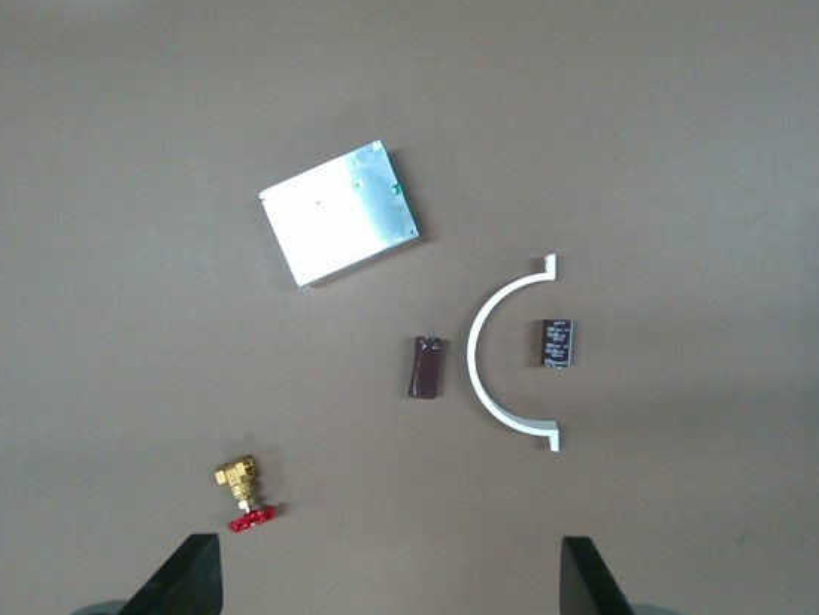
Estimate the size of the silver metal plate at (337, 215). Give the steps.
Real size ≈ 12.9 cm
Edges: (279, 240), (400, 188)
Apparent size = √((400 - 279)² + (240 - 188)²) = 132 px
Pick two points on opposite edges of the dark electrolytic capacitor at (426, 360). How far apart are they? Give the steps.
Real size ≈ 6.3 cm
Edges: (422, 397), (429, 336)
Apparent size = √((429 - 422)² + (397 - 336)²) = 61 px
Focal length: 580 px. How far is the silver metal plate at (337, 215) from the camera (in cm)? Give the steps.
Distance = focal length · real size / apparent size = 580 · 12.9 / 132 = 56.7 cm
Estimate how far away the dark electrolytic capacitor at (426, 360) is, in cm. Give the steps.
Distance = focal length · real size / apparent size = 580 · 6.3 / 61 = 59.9 cm
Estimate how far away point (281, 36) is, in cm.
58.3
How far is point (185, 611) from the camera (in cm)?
12.9
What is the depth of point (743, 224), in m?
0.58
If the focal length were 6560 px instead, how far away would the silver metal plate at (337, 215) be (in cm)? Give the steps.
Distance = focal length · real size / apparent size = 6560 · 12.9 / 132 = 641.1 cm
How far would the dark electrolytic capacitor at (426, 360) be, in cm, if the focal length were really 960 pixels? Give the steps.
Distance = focal length · real size / apparent size = 960 · 6.3 / 61 = 99.1 cm
